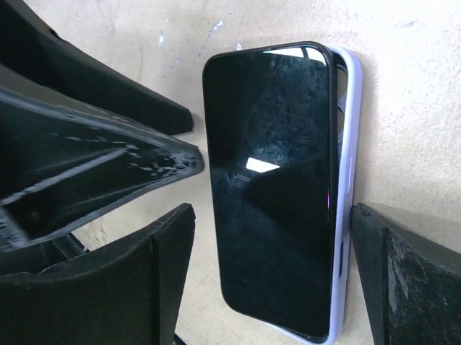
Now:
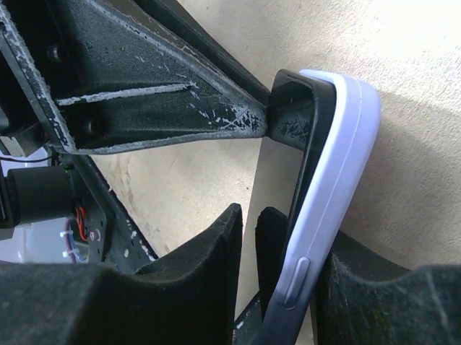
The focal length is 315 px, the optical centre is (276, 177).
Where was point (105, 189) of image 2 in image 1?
[80, 249]
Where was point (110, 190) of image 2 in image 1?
[85, 249]
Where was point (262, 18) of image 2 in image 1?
hidden
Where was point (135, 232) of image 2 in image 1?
hidden
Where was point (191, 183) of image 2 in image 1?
hidden
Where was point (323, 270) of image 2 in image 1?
on the gripper
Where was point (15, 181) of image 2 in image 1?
out of view
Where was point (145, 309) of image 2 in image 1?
on the gripper
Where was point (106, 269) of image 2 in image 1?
on the gripper
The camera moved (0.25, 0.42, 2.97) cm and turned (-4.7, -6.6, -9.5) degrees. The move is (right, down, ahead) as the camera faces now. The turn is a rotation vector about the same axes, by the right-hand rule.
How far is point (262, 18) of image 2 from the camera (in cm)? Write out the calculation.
Match in image 1: hidden, so can't triangulate
Depth ≈ 15.9 cm
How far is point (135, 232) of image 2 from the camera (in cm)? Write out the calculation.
Match in image 1: hidden, so can't triangulate
Depth ≈ 29.5 cm
